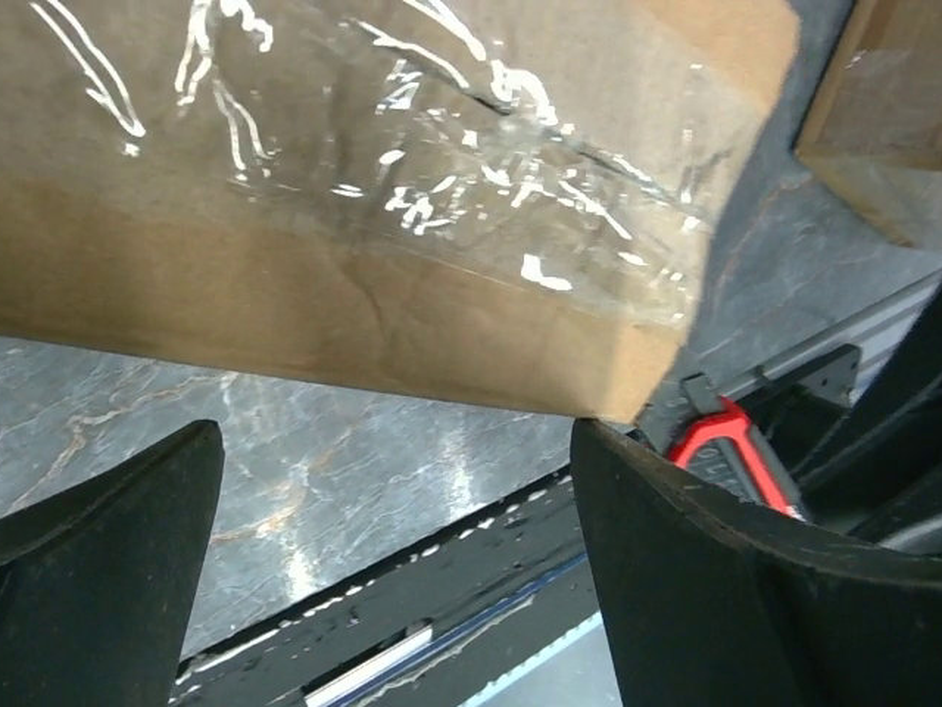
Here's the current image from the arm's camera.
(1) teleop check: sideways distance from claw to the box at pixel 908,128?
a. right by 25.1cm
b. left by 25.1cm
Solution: a
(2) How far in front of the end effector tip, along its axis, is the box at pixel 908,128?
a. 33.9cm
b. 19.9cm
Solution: b
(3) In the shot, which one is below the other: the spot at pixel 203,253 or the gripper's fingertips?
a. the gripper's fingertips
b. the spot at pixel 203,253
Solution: a
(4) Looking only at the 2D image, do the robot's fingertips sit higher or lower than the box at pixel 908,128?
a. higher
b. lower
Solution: b
